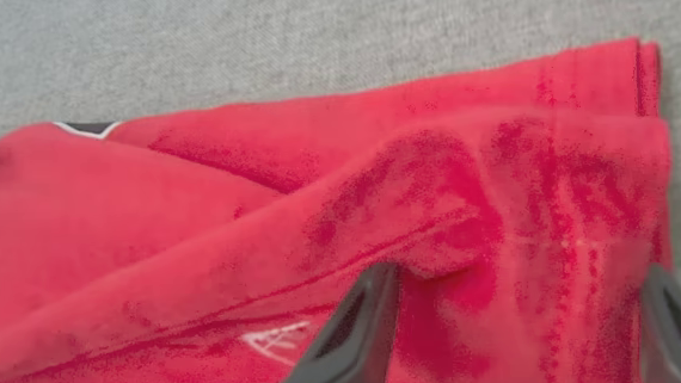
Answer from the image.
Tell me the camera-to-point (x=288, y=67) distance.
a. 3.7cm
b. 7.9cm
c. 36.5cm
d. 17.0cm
d
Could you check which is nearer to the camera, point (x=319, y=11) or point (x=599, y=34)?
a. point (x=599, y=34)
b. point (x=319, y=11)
a
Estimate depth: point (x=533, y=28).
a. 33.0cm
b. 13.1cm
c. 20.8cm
b
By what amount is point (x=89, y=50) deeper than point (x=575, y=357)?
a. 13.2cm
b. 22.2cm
a
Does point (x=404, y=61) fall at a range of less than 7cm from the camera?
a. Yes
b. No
b
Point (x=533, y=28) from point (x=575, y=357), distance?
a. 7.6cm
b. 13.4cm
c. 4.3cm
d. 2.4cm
a
